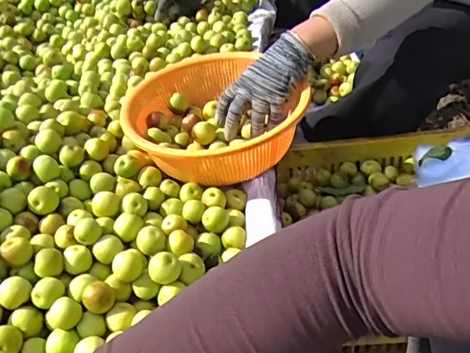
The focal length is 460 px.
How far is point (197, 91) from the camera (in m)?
0.650
